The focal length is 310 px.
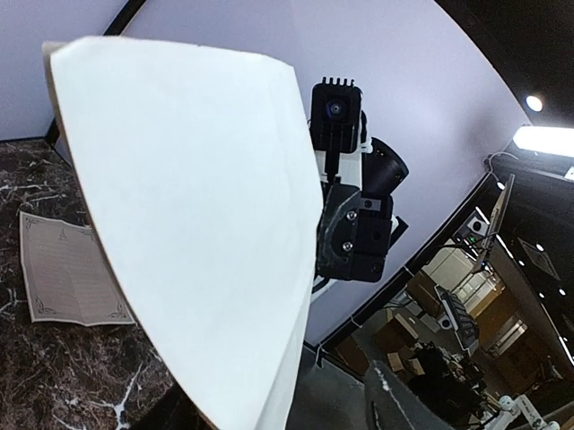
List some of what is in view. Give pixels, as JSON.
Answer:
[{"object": "pale sheet", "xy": [198, 224]}]

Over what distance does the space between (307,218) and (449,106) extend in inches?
27.87

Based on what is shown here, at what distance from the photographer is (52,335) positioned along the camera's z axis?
339 mm

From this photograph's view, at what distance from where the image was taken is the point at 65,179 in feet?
2.048

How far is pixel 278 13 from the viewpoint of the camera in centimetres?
62.6

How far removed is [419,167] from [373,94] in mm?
210

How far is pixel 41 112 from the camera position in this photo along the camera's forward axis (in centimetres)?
62.0

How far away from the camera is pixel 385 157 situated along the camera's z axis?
28.9cm

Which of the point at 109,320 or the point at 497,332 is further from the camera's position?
the point at 497,332

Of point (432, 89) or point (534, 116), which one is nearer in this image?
point (432, 89)

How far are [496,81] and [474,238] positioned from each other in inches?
16.65

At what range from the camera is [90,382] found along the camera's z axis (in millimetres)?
332

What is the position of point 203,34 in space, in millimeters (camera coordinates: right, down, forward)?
(-187, -446, 650)

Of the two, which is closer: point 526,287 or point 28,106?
point 28,106

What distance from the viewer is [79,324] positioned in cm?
39.3

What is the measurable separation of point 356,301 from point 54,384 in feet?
2.378

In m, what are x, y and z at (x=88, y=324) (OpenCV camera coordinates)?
(-0.291, 0.165, 0.388)

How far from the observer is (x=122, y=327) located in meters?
0.457
